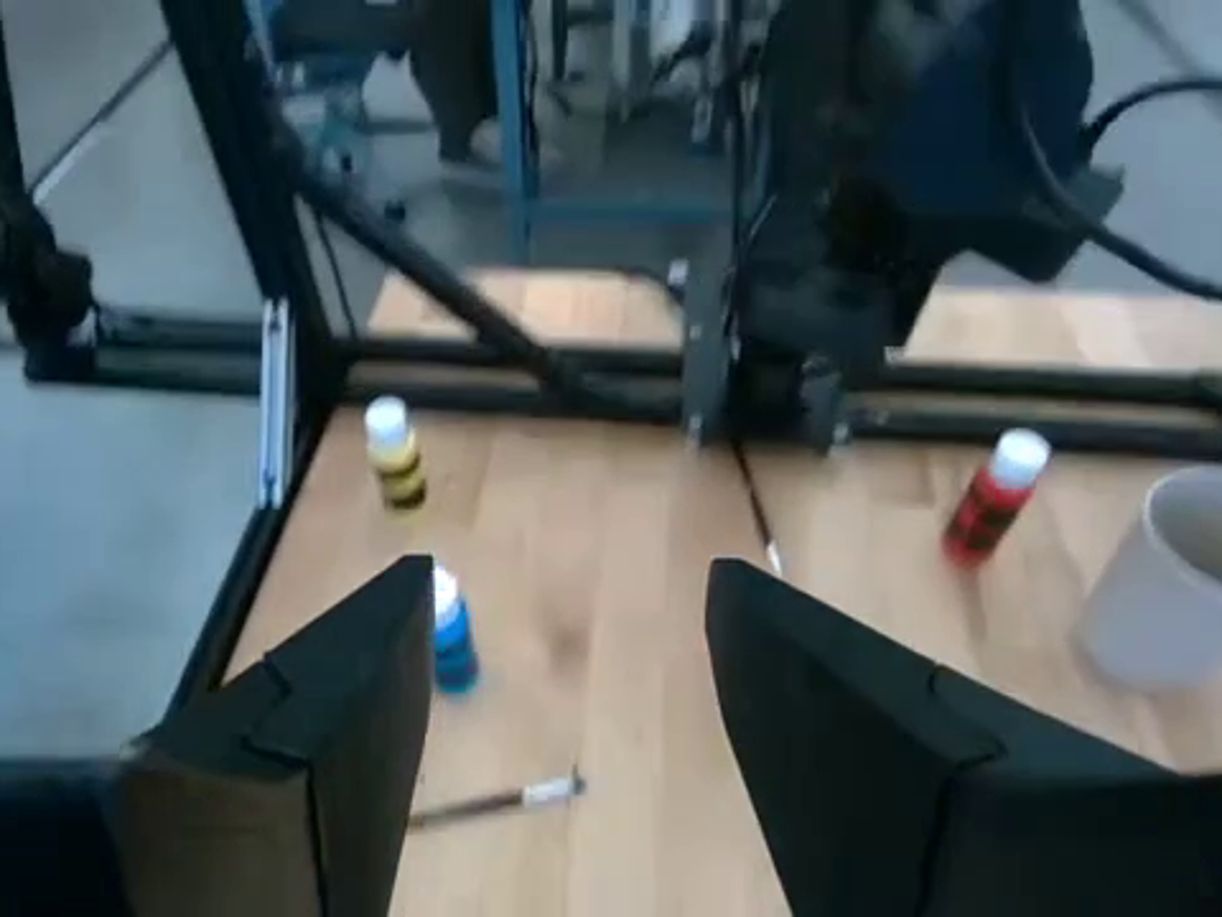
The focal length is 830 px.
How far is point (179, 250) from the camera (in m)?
2.342
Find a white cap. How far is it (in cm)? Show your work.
Position in the image: (1019, 459)
Opposite edges: (1004, 488), (1033, 431)
Size in pixels = sqrt((1033 - 1004)**2 + (488 - 431)**2) = 64 px
Physical size ~ 3.8 cm
Depth = focal length * physical size / size in pixels = 830 * 3.8 / 64 = 49.3 cm
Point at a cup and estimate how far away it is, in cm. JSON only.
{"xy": [1187, 599], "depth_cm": 41.5}
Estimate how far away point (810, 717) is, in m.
0.078
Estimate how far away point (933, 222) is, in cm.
34.6
